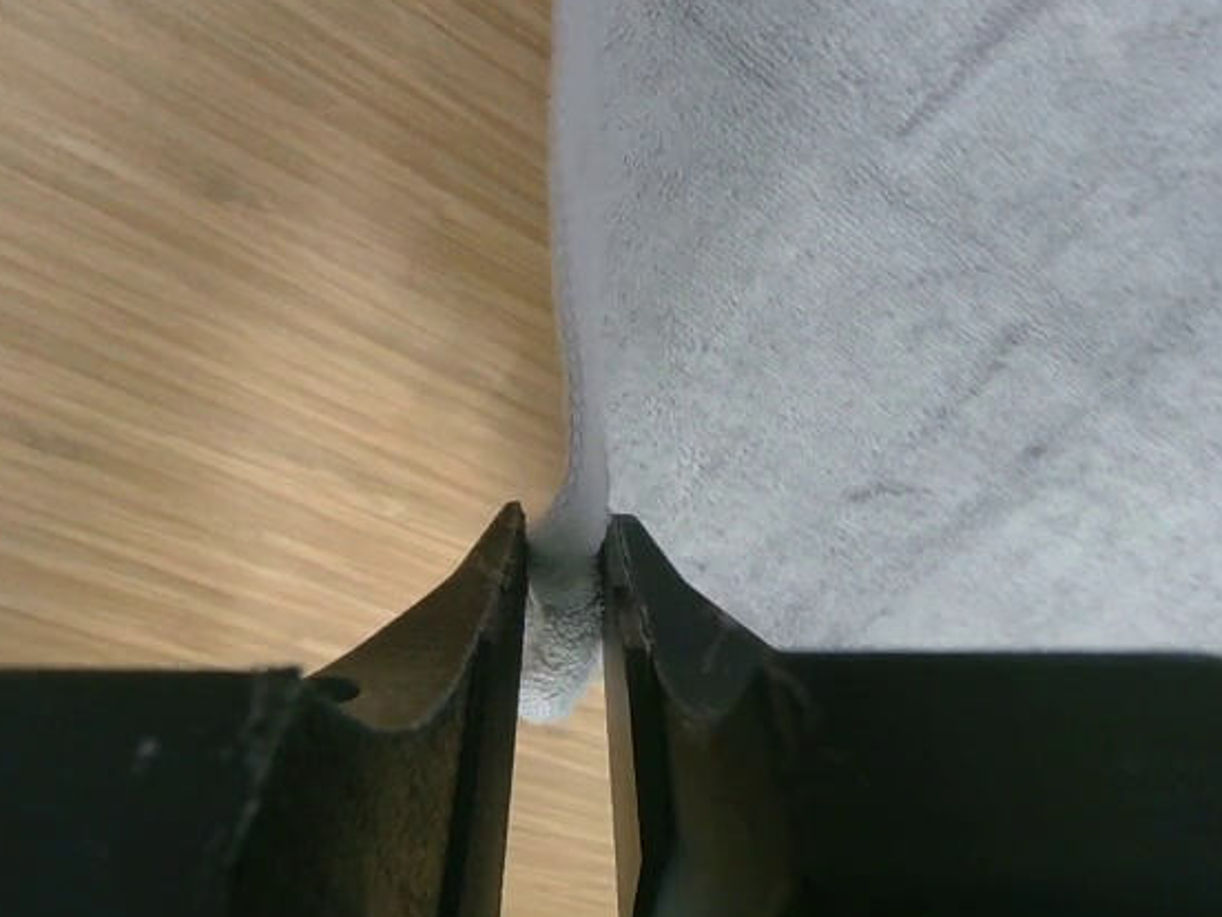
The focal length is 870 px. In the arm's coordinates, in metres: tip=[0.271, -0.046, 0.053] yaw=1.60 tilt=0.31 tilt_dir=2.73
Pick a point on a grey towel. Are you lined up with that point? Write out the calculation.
Grey towel: at (924, 187)
Spot straight below the gripper: (569, 525)
Error right in the image ≈ 0.073 m
Error up in the image ≈ 0.043 m
Image right, in the arm's axes = (cos(yaw), sin(yaw)) = (cos(1.60), sin(1.60)) = (-0.029, 1.000)
Image up, in the arm's axes = (-sin(yaw), cos(yaw)) = (-1.000, -0.029)
Move = error right * image right + error up * image up = 0.073 * (-0.029, 1.000) + 0.043 * (-1.000, -0.029) = (-0.045, 0.072) m
Target = tip + move = (0.271, -0.046) + (-0.045, 0.072) = (0.226, 0.026) m
Distance to move = sqrt((-0.045)^2 + 0.072^2) = 0.085 m
Lined up (within 0.02 m)? 0.085 >= 0.02, so no
